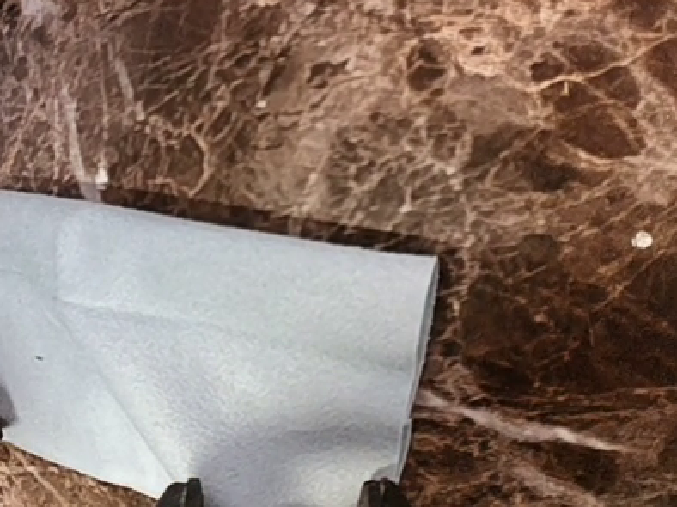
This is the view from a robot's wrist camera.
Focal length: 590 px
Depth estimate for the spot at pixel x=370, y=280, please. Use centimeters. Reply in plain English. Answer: From where the picture was taken, the spot at pixel x=370, y=280 is about 8.9 cm away.
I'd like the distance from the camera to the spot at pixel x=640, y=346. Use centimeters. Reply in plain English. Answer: In camera coordinates, the spot at pixel x=640, y=346 has a depth of 8.2 cm.
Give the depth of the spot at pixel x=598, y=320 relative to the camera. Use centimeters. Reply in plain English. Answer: The z-distance from the camera to the spot at pixel x=598, y=320 is 8.3 cm.
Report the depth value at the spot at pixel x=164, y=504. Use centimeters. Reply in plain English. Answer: Seen from the camera, the spot at pixel x=164, y=504 lies at a depth of 8.3 cm.
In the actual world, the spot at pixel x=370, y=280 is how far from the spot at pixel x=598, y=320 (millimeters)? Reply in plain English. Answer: Straight-line distance, the spot at pixel x=370, y=280 to the spot at pixel x=598, y=320: 36 mm.
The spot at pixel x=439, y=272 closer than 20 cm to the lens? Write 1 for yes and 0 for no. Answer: 1
